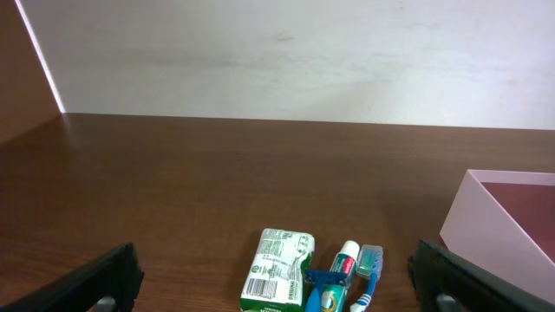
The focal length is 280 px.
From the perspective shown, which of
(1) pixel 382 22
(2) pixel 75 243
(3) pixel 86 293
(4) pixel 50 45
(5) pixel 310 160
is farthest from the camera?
(4) pixel 50 45

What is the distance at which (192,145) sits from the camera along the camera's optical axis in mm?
522

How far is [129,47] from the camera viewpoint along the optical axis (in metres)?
0.566

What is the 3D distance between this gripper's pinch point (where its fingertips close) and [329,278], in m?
0.181

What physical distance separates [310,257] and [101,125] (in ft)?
1.784

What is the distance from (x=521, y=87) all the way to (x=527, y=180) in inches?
15.37

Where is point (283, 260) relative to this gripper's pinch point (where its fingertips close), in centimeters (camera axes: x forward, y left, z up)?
(16.7, -0.6, -6.3)

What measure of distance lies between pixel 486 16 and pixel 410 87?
0.169 meters

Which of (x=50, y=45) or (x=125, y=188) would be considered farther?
(x=50, y=45)

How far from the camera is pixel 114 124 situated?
23.62 inches

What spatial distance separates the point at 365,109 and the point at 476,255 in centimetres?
39.1

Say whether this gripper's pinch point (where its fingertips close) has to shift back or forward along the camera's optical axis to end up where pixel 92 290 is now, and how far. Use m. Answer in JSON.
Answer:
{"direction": "back", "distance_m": 0.024}

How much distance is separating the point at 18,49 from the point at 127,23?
21.5cm

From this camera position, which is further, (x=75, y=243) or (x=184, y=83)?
(x=184, y=83)

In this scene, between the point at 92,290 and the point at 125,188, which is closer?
the point at 92,290

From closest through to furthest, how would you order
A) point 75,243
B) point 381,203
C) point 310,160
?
point 75,243 < point 381,203 < point 310,160

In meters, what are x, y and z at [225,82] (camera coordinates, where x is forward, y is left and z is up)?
(0.592, 0.112, 0.156)

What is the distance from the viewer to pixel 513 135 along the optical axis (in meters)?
0.579

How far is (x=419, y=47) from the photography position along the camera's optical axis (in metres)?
0.532

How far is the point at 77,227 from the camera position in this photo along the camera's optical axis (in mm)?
337

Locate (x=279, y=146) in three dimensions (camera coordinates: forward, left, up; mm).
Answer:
(524, -3, 20)

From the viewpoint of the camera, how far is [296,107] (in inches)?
24.08

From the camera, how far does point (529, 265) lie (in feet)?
0.670

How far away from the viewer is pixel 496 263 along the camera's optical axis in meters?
0.237

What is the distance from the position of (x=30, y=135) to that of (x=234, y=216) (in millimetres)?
486

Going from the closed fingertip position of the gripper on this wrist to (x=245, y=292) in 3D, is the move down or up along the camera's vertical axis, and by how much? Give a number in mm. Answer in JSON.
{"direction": "down", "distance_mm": 80}

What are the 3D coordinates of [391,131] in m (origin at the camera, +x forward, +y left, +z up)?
(0.588, -0.237, 0.053)
